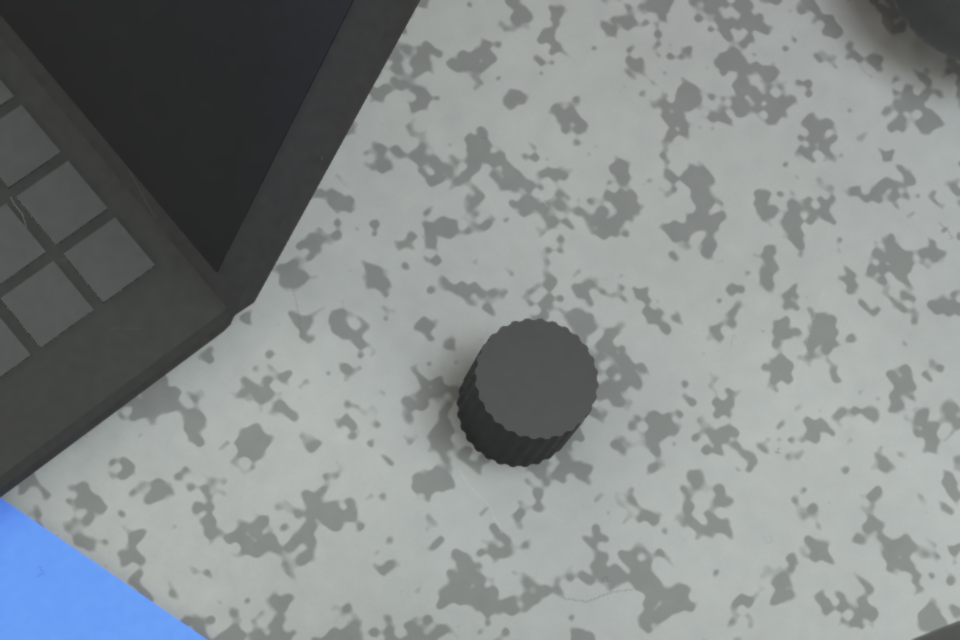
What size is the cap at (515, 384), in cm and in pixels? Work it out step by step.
Actual size ≈ 3.0 cm
Edge pixels: (477, 356), (576, 429)
Apparent size = √((576 - 477)² + (429 - 356)²) = 123 px
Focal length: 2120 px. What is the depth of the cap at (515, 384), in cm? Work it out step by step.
Depth = focal length · actual size / apparent size = 2120 · 3.0 / 123 = 51.7 cm
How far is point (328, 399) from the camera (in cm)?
54.0
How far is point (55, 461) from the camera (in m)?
0.524
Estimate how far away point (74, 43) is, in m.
0.513
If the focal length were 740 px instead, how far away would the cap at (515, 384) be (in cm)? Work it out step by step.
Depth = focal length · actual size / apparent size = 740 · 3.0 / 123 = 18.0 cm
